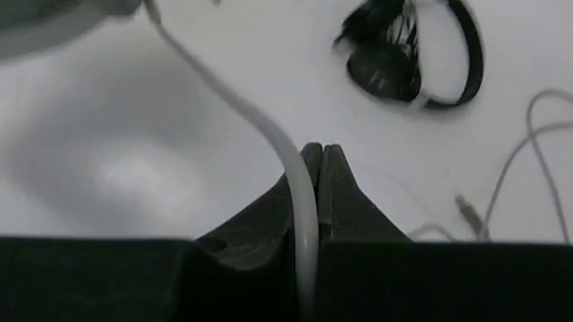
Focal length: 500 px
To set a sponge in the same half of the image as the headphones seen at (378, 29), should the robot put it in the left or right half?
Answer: Right.
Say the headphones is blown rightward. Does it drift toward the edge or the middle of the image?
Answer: The edge.
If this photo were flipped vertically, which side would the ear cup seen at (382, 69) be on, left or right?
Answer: Right.
